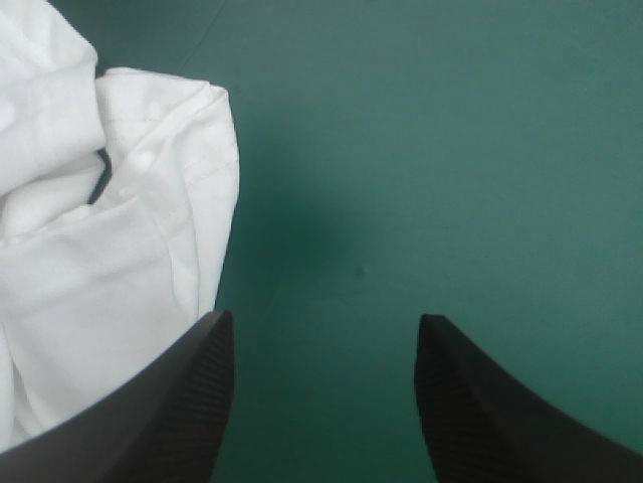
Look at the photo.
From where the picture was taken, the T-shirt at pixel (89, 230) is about 0.180 m away.
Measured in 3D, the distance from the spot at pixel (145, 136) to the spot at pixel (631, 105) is 0.198 m.
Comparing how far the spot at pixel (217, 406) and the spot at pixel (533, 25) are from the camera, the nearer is the spot at pixel (217, 406).
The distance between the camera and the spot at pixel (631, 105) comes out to 0.211 m.
